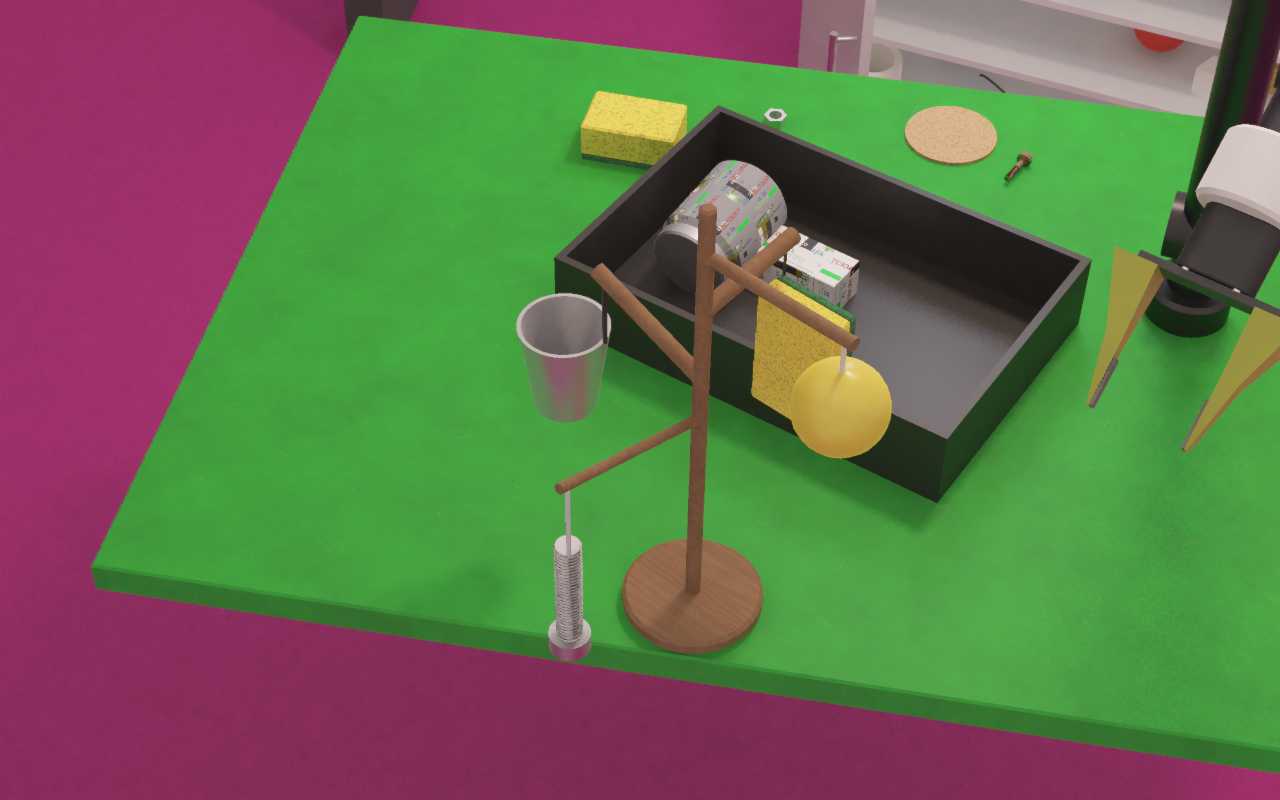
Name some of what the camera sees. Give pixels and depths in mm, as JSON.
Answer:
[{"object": "jar", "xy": [738, 221], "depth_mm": 1885}, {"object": "ball", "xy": [840, 407], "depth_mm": 1386}]

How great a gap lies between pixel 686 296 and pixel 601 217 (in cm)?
10.7

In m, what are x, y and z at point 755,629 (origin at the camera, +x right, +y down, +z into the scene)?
(0.089, 0.176, 1.662)

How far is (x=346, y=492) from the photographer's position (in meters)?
1.76

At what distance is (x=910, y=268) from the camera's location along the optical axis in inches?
76.95

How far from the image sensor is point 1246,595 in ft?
5.54

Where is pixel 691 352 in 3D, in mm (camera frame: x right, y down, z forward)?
(43, -40, 1822)

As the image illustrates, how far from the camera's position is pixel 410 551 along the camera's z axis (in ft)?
5.62

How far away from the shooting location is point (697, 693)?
2.53 metres

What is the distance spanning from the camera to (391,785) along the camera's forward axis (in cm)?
243.4

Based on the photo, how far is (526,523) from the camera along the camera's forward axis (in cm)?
173.7

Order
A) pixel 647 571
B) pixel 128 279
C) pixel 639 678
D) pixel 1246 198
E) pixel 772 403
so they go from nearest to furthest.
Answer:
pixel 1246 198, pixel 772 403, pixel 647 571, pixel 639 678, pixel 128 279

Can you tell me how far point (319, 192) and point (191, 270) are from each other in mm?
1070

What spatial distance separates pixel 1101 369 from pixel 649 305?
55.1 cm

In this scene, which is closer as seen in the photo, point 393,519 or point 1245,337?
point 1245,337

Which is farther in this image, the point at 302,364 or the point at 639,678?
the point at 639,678

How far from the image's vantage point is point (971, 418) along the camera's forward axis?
5.705 ft

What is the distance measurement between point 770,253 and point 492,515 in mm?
380
